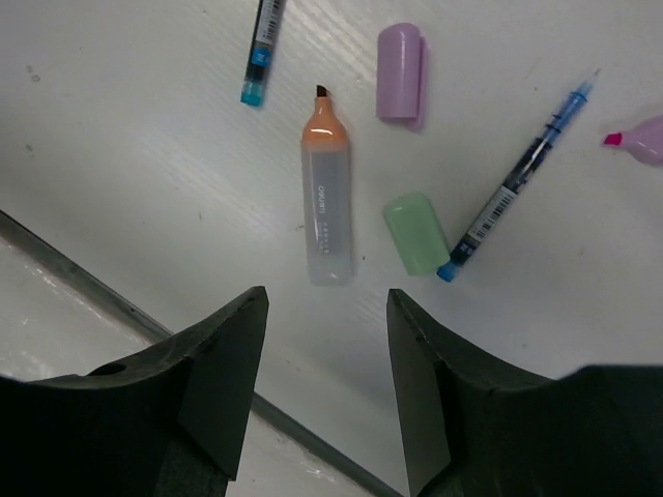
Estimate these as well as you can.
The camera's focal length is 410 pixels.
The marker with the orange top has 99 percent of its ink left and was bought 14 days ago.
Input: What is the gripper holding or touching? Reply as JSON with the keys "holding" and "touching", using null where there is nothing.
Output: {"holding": null, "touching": null}
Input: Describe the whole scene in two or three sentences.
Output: Several pens, markers and loose caps are spread out on a pale, flat surface. An uncapped marker with an orange top lies near the middle, and part of another uncapped marker shows at the right edge. Two dark gripper fingers come in from the bottom of the view.
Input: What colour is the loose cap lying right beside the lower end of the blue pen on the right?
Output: The cap is green.
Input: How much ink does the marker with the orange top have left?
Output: It has 99 percent of its ink left.
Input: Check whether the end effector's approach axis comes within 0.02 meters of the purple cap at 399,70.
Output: No.
